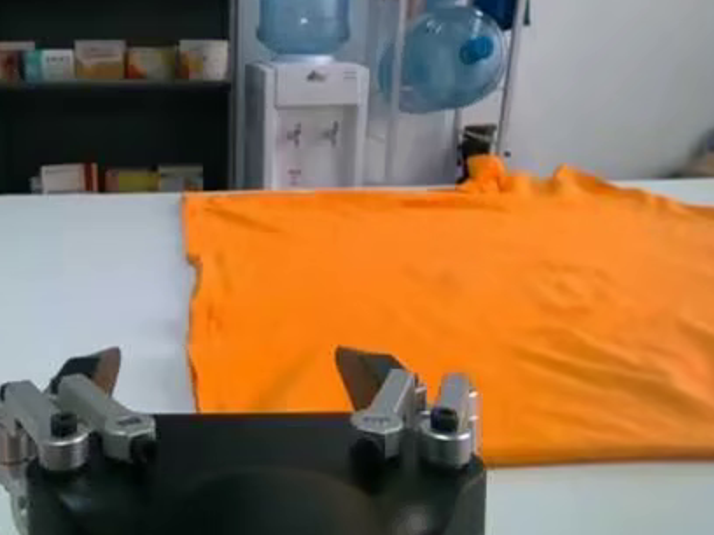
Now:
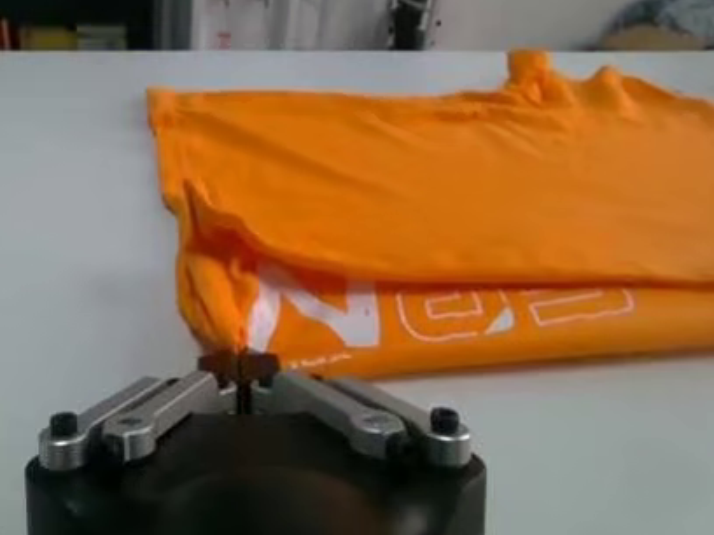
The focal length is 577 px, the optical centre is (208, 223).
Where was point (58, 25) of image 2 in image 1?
[142, 166]
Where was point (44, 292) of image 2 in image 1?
[133, 400]
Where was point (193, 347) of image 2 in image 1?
hidden
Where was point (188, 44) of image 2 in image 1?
[260, 182]
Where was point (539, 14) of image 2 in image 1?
[613, 142]
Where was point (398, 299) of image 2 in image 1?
hidden
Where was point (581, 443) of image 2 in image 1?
out of view
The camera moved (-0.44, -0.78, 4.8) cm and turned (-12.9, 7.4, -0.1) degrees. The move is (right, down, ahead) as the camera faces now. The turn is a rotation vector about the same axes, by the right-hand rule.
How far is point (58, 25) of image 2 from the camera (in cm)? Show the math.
In image 1: (142, 166)
Lens distortion: small
Without the rotation = (142, 166) rotated by (12.9, -7.4, 0.1) degrees = (59, 26)
Parallax in x = 59 - 58 = 1 px, too small to triangulate
Estimated depth ≈ 174.9 cm
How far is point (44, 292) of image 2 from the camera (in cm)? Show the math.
In image 1: (133, 400)
Lens distortion: small
Without the rotation = (133, 400) rotated by (12.9, -7.4, 0.1) degrees = (60, 267)
Parallax in y = 267 - 292 = -25 px
Pixels from centre = 267 - 223 = 44 px
Depth = (focal length × move down - pixels from centre × move ahead) / parallax = (577 × (-0.78) - 44 × 4.8) / (-25) = (-450.06 - 211.2) / (-25) = -661.26 / (-25) = 26.5 cm
